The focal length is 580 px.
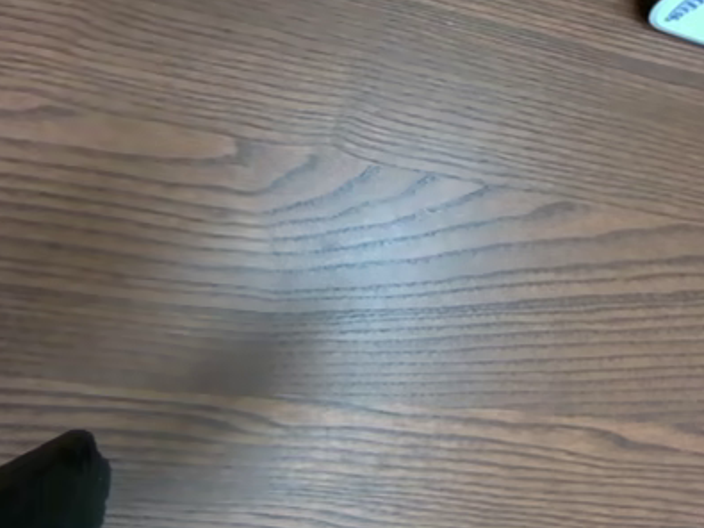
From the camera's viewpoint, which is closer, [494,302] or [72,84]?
[72,84]

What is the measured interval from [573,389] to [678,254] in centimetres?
10.5

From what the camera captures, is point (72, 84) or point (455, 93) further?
point (455, 93)

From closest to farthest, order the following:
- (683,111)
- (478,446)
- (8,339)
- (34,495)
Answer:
1. (34,495)
2. (8,339)
3. (478,446)
4. (683,111)

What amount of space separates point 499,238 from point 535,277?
3.0 centimetres

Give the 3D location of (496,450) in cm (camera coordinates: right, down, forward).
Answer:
(7.8, 10.0, 30.6)

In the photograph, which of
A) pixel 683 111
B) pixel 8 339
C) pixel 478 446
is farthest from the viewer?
pixel 683 111

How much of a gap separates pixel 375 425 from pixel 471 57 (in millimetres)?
200

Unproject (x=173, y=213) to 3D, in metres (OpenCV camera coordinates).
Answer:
(-0.083, -0.024, 0.277)

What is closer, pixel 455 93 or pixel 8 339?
pixel 8 339

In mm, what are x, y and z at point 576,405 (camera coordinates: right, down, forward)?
(126, 79, 316)

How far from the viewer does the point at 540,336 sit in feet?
1.024

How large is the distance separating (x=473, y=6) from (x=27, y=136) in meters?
0.230

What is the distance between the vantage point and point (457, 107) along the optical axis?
306mm

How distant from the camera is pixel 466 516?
11.88 inches

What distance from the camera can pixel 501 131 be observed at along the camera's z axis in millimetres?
310

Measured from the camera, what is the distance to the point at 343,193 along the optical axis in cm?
29.3

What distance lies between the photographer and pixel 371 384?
29.3 cm

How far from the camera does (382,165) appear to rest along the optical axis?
297 millimetres

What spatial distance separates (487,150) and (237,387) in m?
0.177

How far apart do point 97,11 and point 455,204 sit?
0.195 m

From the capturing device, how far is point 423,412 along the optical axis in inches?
11.74

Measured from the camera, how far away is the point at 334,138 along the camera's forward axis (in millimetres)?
292
